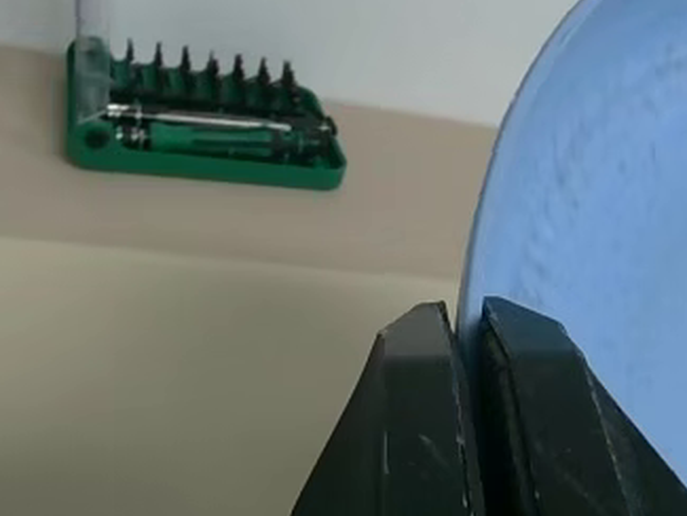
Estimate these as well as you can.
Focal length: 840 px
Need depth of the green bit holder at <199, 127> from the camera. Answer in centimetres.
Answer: Close to 47.1 cm.
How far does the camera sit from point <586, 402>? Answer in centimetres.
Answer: Approximately 7.2 cm.
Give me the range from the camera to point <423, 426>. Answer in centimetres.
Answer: That's 7.1 cm.
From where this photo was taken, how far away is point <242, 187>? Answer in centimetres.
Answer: Estimated at 47.0 cm.
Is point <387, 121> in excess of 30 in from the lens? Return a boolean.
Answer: False
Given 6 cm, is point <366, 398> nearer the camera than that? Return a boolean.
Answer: False
